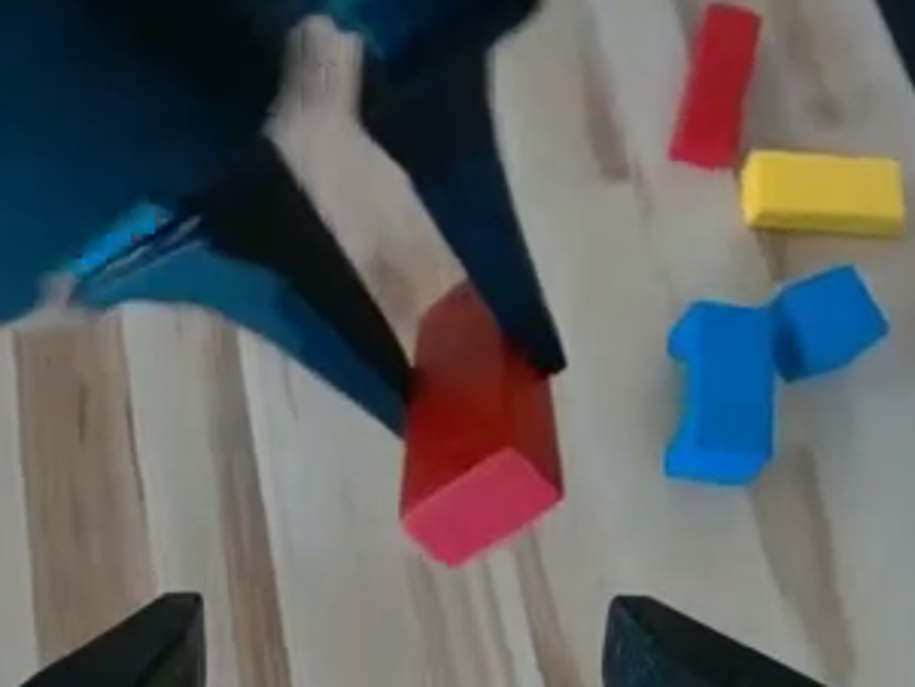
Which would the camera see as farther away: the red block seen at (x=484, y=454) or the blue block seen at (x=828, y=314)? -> the blue block
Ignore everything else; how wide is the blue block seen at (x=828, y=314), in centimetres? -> 3.8 cm
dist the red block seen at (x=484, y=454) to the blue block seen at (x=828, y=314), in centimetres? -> 25.6 cm
